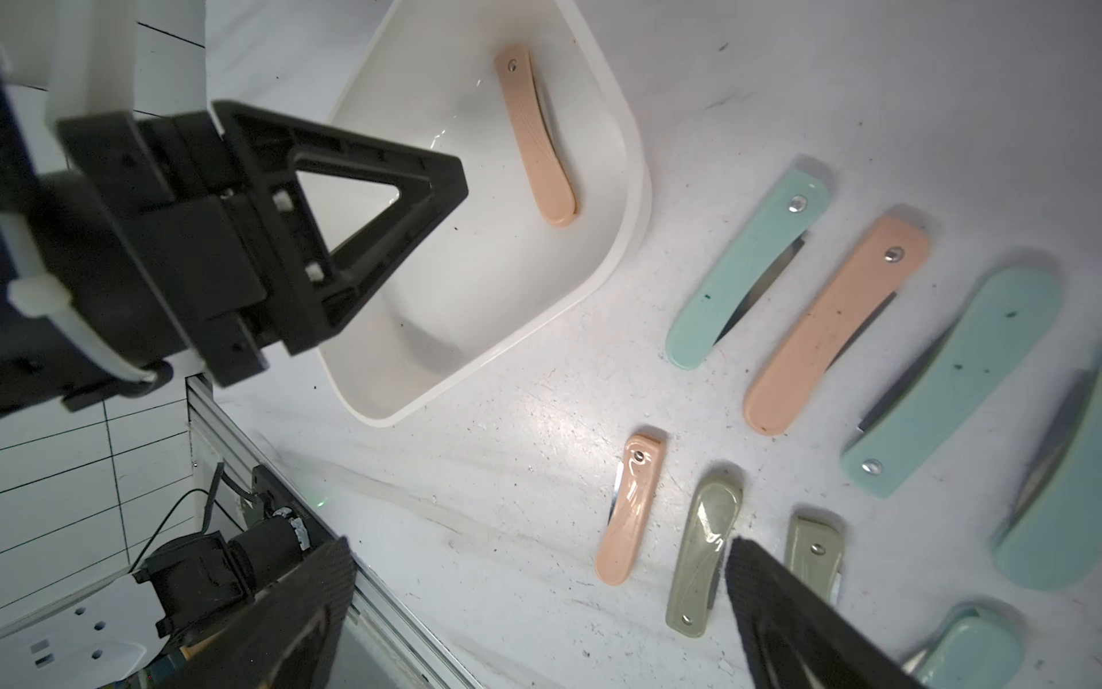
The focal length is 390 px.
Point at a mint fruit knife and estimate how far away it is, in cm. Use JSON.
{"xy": [763, 250], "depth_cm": 17.6}
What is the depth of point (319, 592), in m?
0.084
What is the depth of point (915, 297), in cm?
15.9
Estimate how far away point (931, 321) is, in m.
0.157
